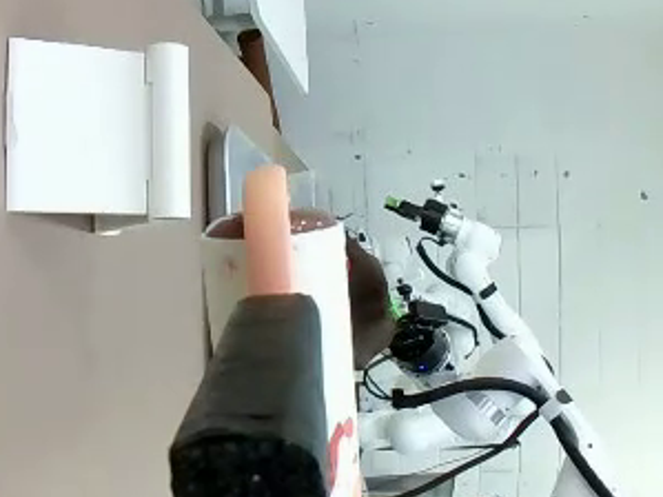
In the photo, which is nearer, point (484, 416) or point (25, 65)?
point (25, 65)

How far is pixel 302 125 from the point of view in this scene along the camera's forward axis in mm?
4463

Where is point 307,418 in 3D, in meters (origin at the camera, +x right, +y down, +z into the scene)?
(-0.003, 0.020, 0.095)

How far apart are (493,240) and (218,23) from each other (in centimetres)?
119.2

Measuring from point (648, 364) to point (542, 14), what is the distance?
1956 mm

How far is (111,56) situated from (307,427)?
1.372 ft

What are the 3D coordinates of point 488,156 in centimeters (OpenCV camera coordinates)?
(86.3, -50.6, 434.3)

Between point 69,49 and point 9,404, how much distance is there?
0.692 feet

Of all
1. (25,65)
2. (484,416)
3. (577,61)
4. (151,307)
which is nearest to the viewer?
(25,65)

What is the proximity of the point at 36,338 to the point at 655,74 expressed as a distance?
4394 mm

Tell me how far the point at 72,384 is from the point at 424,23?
4.17 metres

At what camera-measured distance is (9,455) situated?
0.42 metres

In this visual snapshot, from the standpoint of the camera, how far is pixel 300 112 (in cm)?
446.6

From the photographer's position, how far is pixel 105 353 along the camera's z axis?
0.57 metres

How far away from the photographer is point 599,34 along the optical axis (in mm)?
4276

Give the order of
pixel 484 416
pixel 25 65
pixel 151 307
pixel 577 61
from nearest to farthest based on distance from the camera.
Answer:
pixel 25 65, pixel 151 307, pixel 484 416, pixel 577 61

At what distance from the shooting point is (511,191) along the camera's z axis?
4.32m

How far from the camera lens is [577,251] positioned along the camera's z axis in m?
4.24

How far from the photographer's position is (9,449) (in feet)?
1.37

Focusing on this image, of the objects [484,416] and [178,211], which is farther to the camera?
[484,416]

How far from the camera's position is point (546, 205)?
4.28 metres

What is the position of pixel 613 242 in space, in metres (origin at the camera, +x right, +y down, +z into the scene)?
(1.528, -0.051, 4.204)

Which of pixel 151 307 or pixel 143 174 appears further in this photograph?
pixel 151 307
